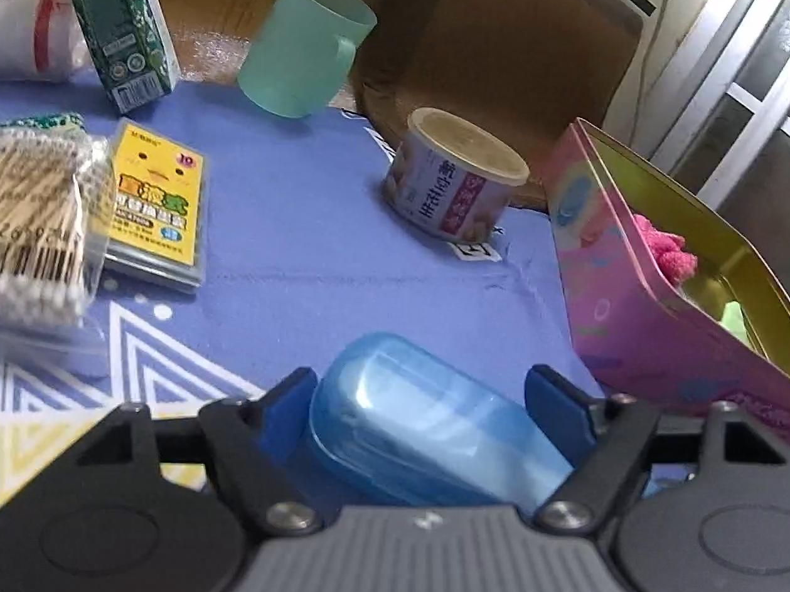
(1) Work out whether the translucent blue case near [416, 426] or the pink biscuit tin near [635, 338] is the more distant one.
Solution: pink biscuit tin
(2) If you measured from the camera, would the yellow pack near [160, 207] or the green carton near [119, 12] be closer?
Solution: yellow pack
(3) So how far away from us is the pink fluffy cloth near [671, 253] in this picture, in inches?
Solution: 10.4
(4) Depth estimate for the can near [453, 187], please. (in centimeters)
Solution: 26.8
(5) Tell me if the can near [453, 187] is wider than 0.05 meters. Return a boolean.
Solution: true
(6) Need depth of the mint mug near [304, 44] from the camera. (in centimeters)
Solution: 29.5
